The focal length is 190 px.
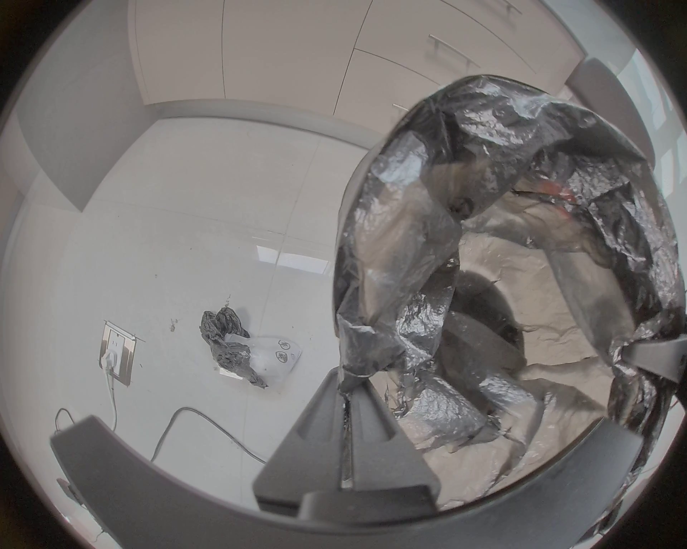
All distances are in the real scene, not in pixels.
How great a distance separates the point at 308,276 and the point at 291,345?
0.501 ft

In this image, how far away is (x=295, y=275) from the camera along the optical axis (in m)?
0.401

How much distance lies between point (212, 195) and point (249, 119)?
15.78 inches

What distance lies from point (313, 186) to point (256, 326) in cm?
40.0

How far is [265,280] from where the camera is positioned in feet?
1.244

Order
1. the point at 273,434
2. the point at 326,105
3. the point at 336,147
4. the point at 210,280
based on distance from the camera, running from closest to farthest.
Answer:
1. the point at 273,434
2. the point at 210,280
3. the point at 326,105
4. the point at 336,147

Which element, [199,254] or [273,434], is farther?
[199,254]

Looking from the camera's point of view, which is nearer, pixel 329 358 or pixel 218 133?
pixel 329 358

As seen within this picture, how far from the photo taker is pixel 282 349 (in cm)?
30.3

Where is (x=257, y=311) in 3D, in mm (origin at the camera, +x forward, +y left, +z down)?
(354, 175, 75)

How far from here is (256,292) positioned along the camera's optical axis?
0.366 m

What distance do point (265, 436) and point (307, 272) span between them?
1.185 ft

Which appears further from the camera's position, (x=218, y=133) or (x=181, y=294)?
(x=218, y=133)

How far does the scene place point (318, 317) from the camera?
1.265 ft

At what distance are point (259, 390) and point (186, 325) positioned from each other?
19.9cm

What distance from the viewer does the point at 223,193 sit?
0.414 meters

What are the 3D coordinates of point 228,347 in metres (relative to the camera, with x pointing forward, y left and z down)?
(0.255, 0.182, 0.117)

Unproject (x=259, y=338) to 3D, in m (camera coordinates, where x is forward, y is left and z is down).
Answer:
(0.309, 0.150, 0.117)

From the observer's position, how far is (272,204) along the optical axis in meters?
0.443

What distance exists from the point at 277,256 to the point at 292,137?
46.9 centimetres

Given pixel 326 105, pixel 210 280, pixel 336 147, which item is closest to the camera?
pixel 210 280

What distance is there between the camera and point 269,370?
0.263m

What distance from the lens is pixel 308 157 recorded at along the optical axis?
532mm
